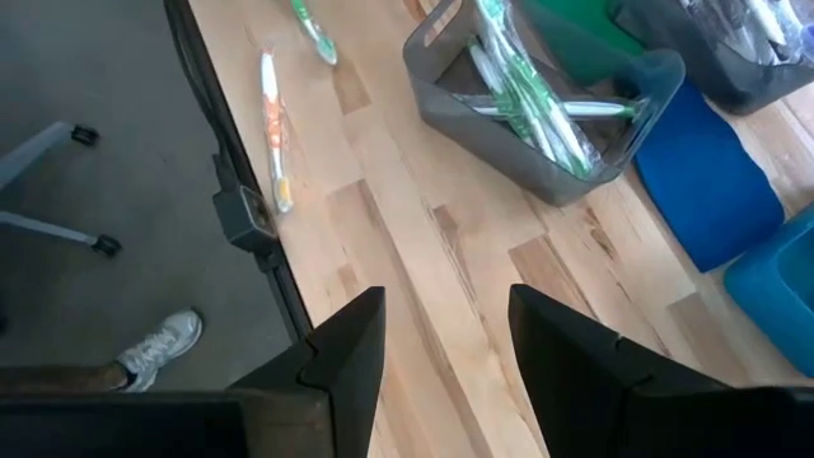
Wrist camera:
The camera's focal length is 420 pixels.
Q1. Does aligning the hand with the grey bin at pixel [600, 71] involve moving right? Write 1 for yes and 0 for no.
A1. 1

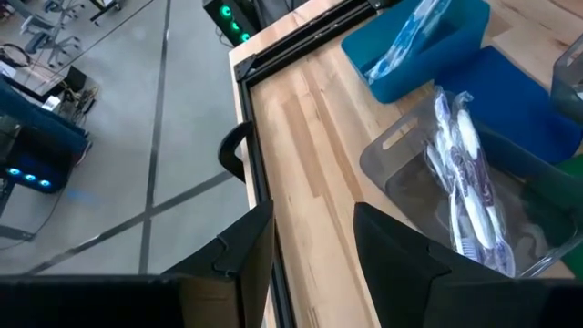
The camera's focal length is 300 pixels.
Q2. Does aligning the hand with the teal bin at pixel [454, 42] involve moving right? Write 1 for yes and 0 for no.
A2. 1

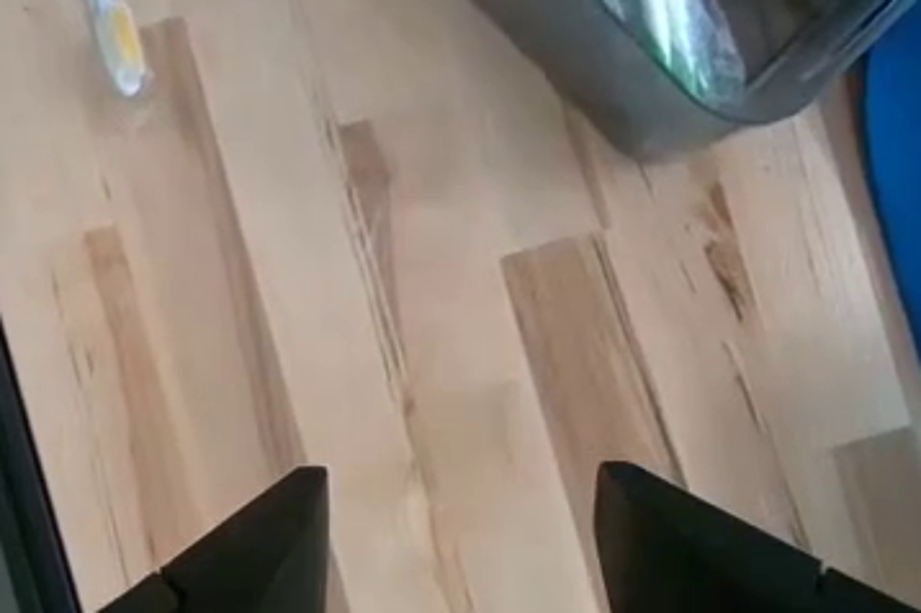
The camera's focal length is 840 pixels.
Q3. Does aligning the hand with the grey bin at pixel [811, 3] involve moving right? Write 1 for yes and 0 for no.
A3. 1

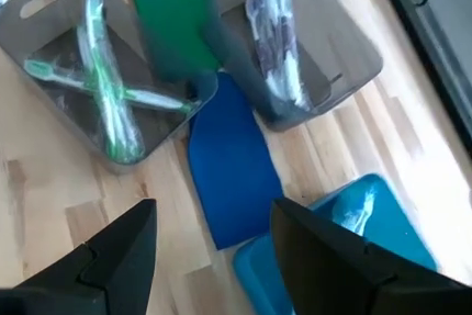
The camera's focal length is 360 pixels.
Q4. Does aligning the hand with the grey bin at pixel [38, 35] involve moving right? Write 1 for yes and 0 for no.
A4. 0

